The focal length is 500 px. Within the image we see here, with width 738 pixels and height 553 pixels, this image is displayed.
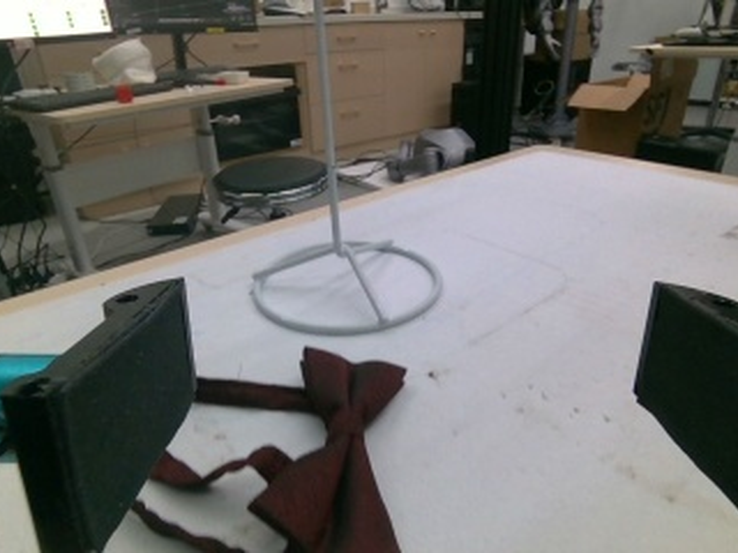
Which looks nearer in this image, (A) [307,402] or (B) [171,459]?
(B) [171,459]

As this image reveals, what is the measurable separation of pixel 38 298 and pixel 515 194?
0.47m

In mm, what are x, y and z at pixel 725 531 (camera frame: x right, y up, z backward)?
(135, -97, -189)

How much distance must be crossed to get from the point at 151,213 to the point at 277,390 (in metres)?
2.50

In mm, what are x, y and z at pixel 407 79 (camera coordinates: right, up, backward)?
(253, 1321, -3351)

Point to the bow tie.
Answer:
[337, 459]

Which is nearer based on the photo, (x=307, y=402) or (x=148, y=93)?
(x=307, y=402)

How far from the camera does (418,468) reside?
219 mm

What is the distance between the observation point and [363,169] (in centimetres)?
300.9

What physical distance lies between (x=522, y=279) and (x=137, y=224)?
2.34 metres

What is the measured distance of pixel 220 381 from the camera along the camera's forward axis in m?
0.26

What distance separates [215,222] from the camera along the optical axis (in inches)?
85.24

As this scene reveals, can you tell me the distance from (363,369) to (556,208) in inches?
13.23

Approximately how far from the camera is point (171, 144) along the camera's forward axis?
1.85 metres

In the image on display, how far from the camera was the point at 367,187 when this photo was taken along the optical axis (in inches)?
104.76

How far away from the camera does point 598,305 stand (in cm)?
33.8

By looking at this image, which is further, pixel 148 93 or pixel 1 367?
pixel 148 93

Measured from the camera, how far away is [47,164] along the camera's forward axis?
5.012 ft
